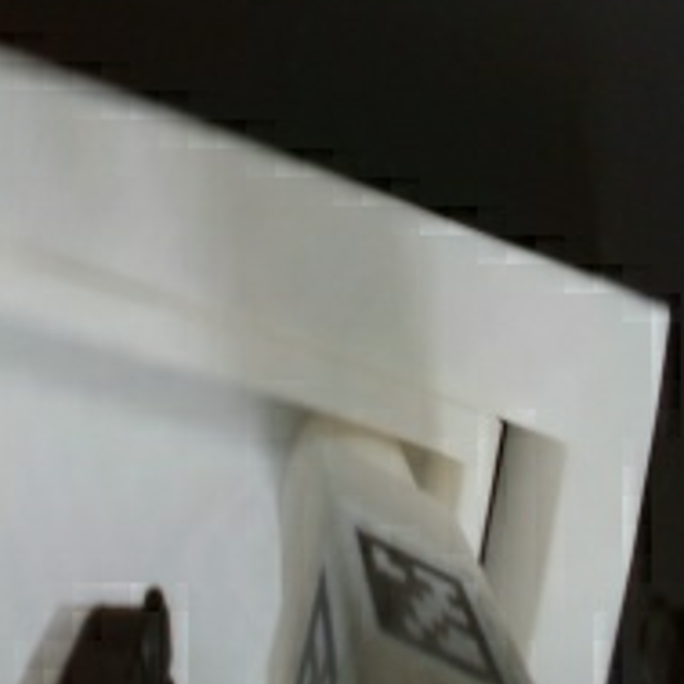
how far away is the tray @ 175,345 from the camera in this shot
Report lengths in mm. 108 mm.
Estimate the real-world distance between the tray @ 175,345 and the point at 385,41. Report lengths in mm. 63 mm.
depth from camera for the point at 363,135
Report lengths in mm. 135 mm.
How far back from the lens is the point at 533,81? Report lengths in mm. 138 mm.
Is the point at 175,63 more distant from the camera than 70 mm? Yes.
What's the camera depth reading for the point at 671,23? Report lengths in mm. 141 mm.
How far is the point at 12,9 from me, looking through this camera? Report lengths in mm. 124 mm.
